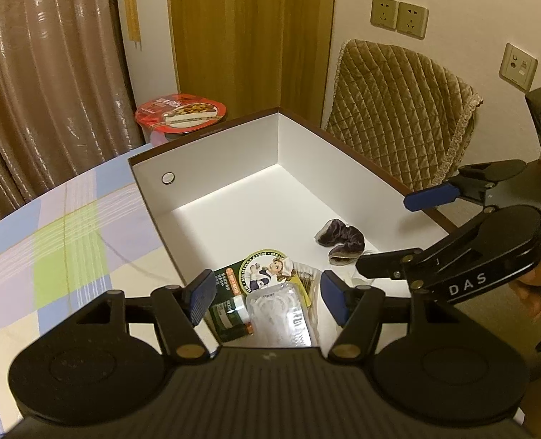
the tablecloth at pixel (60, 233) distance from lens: 36.2 cm.
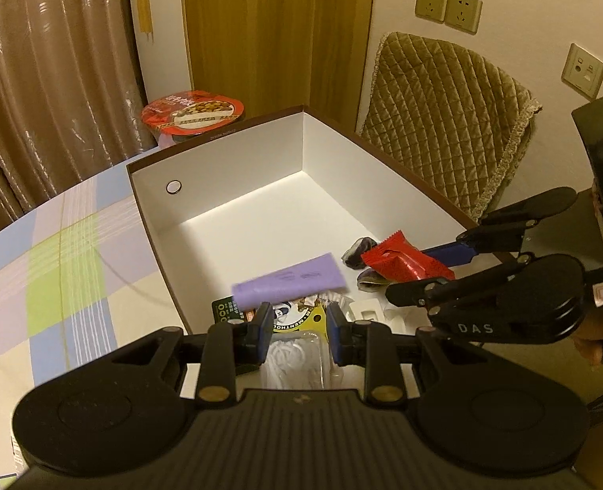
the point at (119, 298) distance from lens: 30.5 cm.
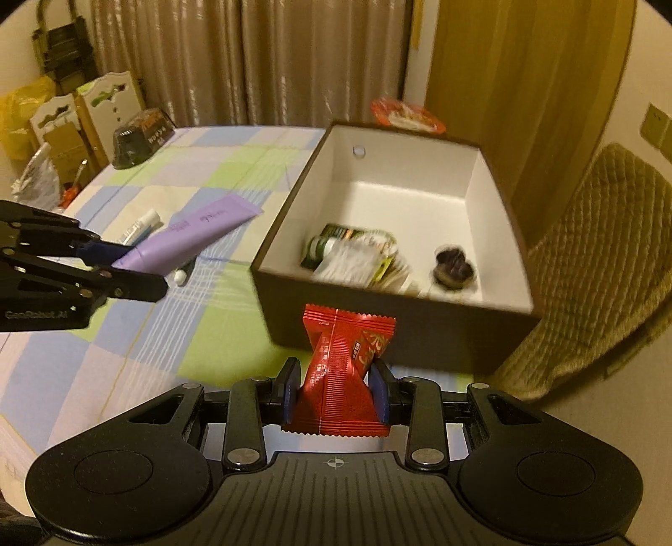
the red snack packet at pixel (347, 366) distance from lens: 13.2 cm.
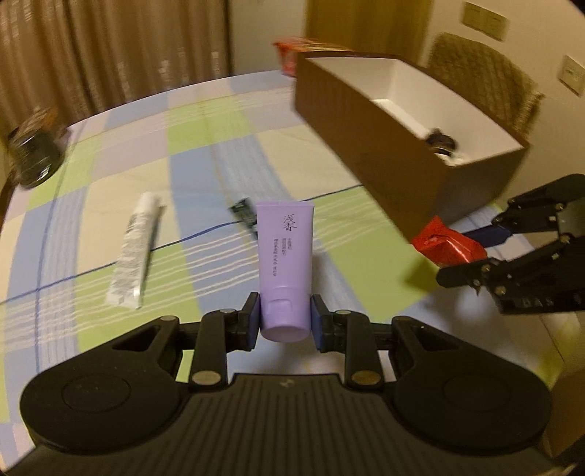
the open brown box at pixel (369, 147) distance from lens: 31.1 cm.
